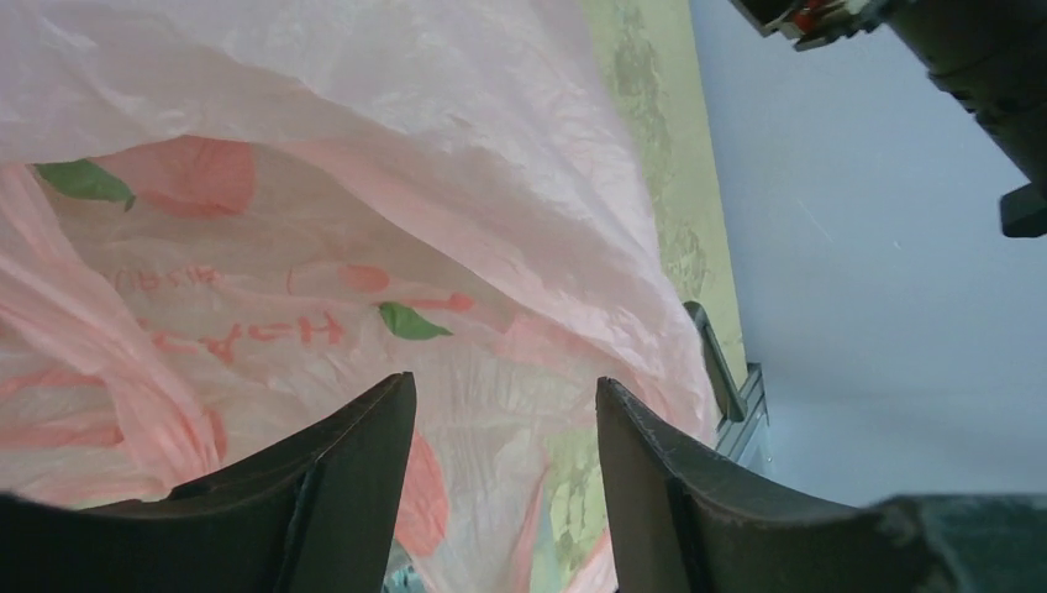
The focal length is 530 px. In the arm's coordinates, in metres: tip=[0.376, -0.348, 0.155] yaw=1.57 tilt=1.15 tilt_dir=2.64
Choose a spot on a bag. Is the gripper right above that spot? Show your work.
Bag: pixel (325, 203)
Spot straight below the gripper: (289, 370)
Offset right in the picture ≈ 0.009 m
Offset up in the picture ≈ 0.077 m
Picture right, in the arm's axes = (cos(yaw), sin(yaw)) = (cos(1.57), sin(1.57)) = (0.001, 1.000)
Picture up, in the arm's axes = (-sin(yaw), cos(yaw)) = (-1.000, 0.001)
Move = offset right · picture right + offset up · picture up = 0.009 · (0.001, 1.000) + 0.077 · (-1.000, 0.001) = (-0.077, 0.009) m
New position = tip + move = (0.376, -0.348) + (-0.077, 0.009) = (0.299, -0.339) m
Distance to move = √((-0.077)² + 0.009²) = 0.078 m
Lined up (within 0.02 m)? 0.078 ≥ 0.02, so no
